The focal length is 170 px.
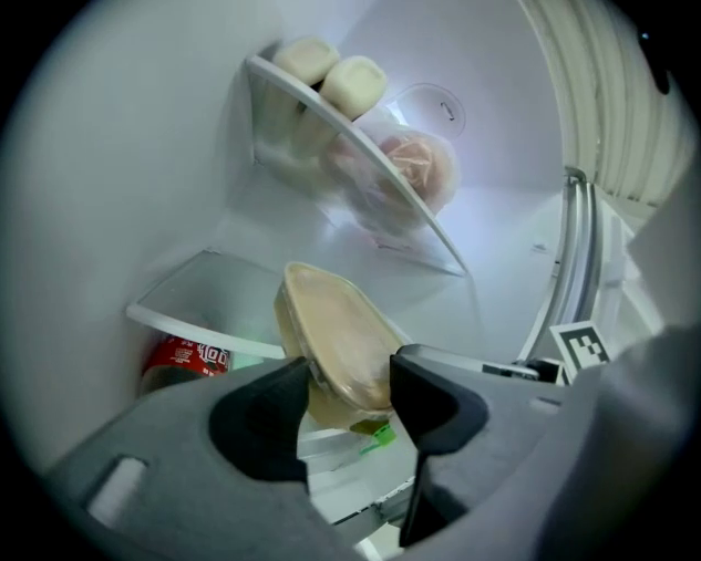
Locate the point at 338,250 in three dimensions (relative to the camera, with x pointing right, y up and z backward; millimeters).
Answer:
(-33, 80, -442)

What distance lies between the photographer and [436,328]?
298 mm

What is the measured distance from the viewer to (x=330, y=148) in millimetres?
143

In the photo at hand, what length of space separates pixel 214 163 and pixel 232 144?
0.034 m

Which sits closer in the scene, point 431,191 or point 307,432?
point 431,191

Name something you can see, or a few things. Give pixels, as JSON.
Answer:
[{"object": "container", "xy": [331, 331]}, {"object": "red can", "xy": [187, 357]}]

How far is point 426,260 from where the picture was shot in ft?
1.166

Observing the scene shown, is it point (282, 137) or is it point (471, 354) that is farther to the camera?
point (471, 354)

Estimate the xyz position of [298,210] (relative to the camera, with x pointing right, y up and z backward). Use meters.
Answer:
(-0.120, 0.161, -0.360)

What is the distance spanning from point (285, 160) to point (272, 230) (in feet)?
0.540

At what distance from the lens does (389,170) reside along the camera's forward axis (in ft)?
0.451

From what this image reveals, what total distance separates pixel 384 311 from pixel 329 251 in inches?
8.24

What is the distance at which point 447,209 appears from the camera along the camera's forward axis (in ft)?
1.153

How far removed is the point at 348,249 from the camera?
17.93 inches

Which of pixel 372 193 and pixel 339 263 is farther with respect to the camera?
pixel 339 263

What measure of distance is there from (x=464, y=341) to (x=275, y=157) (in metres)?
0.445

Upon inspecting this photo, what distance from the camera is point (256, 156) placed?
237mm

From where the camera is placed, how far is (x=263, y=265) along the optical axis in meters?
0.362
